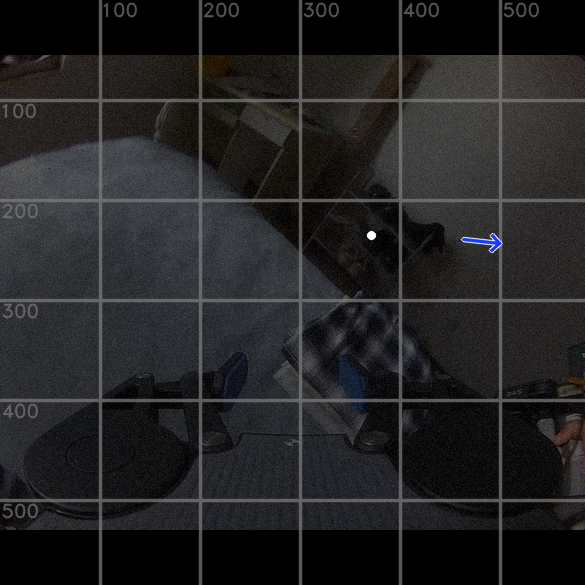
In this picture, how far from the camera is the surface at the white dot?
1317 mm.
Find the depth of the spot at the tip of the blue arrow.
1065 mm.
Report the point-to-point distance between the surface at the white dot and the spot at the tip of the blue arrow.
702 mm.
